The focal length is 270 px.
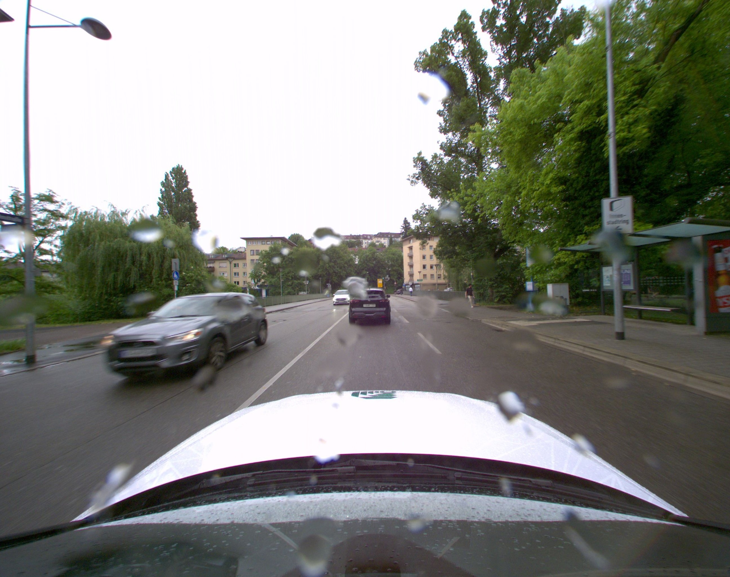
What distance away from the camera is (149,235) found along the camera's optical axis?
19.2 m

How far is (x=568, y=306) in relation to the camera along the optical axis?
39.6 feet

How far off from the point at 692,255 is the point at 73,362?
15.9 m

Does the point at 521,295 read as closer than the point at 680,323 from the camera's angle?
No

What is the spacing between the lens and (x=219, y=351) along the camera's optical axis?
18.3 feet

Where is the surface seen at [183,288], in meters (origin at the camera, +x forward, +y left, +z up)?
(19.80, 13.54, -0.08)

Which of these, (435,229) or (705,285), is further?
(435,229)

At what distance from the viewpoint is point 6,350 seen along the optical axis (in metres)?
8.50

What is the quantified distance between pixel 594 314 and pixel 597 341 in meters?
6.10

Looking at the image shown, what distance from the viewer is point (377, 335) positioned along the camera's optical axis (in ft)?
29.5

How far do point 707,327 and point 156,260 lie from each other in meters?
26.5

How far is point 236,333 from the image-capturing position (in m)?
6.34

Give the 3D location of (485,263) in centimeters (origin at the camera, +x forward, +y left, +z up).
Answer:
(2142, -904, 181)

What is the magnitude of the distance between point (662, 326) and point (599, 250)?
14.1 ft

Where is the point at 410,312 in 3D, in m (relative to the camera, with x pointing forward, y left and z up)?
(17.26, -2.57, -1.60)

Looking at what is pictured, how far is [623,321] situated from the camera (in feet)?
29.0

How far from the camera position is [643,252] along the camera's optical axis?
1142cm

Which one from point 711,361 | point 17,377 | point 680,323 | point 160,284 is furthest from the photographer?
point 160,284

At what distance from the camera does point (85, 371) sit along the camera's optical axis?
6102 mm

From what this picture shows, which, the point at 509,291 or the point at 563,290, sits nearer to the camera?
the point at 563,290

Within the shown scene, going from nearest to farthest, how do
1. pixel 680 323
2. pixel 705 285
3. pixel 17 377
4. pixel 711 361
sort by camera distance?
pixel 711 361 < pixel 17 377 < pixel 705 285 < pixel 680 323

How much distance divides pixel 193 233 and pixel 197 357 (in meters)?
23.1

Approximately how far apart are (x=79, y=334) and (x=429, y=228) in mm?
22727
